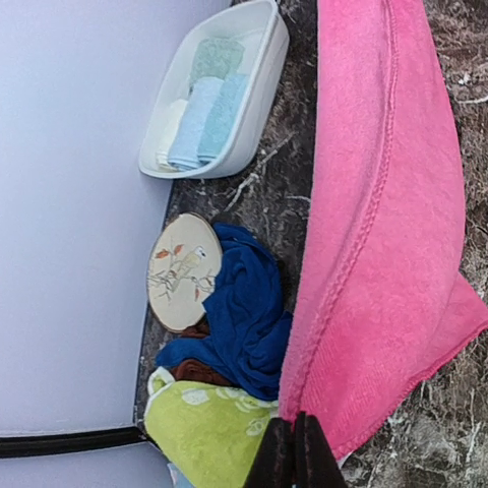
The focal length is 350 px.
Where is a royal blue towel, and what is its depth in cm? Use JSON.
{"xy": [244, 348], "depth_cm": 44.0}
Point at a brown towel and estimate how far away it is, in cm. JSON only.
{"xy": [191, 370], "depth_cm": 46.4}
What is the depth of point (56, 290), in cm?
52.5
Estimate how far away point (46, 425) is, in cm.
49.7
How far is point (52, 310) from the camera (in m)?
0.52
